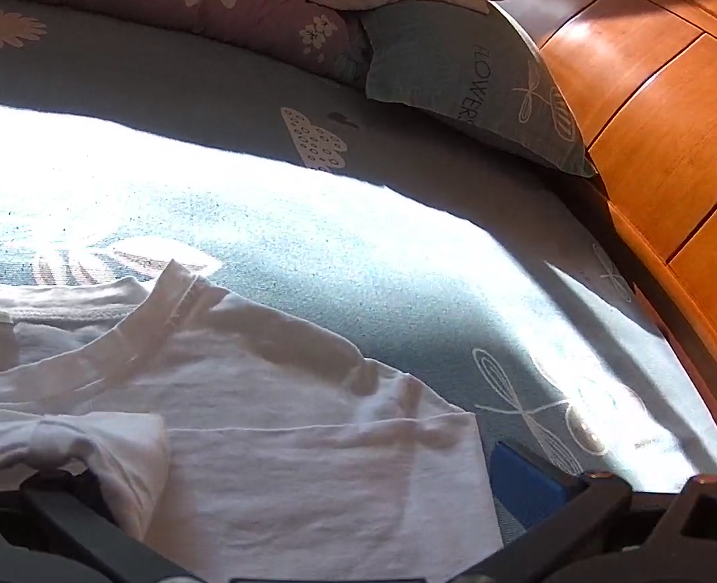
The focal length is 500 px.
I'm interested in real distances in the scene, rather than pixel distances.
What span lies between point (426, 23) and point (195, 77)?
1.200 feet

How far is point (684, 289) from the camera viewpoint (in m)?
0.632

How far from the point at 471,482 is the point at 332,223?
222 millimetres

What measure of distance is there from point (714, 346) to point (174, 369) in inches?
26.88

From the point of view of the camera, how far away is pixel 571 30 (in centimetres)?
89.5

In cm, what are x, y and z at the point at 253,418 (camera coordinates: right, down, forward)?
(-4.9, 5.8, 22.5)

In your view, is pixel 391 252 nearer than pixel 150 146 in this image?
No

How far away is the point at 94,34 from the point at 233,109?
8.59 inches

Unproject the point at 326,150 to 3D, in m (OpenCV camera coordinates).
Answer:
(-0.030, -0.140, 0.487)

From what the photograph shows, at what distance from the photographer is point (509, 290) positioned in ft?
1.517

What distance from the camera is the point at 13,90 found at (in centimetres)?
31.9

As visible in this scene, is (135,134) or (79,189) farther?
(135,134)

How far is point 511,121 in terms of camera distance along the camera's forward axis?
2.310 feet

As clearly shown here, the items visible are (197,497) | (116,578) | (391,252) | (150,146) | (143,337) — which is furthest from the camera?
(391,252)

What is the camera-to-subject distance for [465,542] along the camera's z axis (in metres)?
0.220

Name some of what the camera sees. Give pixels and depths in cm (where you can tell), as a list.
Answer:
- pillow (468,78): 65.1 cm
- folded sleeve (23,442)
- shirt (266,463): 20.8 cm
- wooden headboard (704,139): 64.3 cm

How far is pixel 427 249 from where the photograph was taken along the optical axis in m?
0.436

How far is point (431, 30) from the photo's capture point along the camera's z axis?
65.7cm
